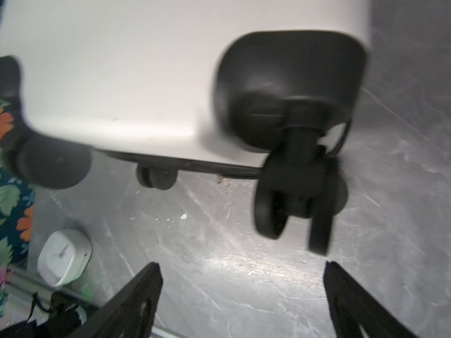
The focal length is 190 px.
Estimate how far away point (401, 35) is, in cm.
25.4
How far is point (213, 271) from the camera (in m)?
0.319
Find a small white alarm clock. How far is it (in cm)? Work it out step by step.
Pixel: (64, 257)
Edge pixels: (43, 247), (84, 268)
Apparent size = √((84 - 43)² + (268 - 247)²) = 46 px
Actual size ≈ 9.7 cm
Distance from the camera = focal length × actual size / apparent size = 190 × 9.7 / 46 = 40.1 cm
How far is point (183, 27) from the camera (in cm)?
10.1
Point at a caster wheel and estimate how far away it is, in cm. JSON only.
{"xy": [52, 162], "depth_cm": 18.0}
